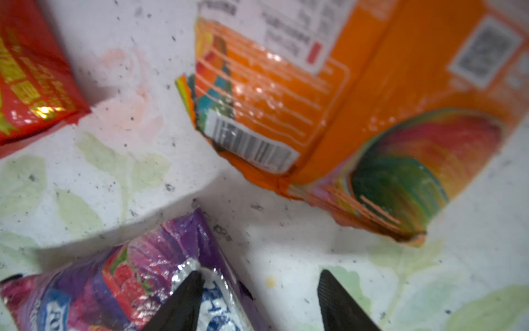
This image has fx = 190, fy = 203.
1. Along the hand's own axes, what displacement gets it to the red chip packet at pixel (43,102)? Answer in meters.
left by 0.091 / up by 0.078 / forward by 0.023
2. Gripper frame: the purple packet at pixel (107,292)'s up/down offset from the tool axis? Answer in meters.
down by 0.006
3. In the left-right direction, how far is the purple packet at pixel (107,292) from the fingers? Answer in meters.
left by 0.077
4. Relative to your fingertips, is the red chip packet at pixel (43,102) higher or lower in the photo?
higher
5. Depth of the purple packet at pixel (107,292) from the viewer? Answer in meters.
0.095
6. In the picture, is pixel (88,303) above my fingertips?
no
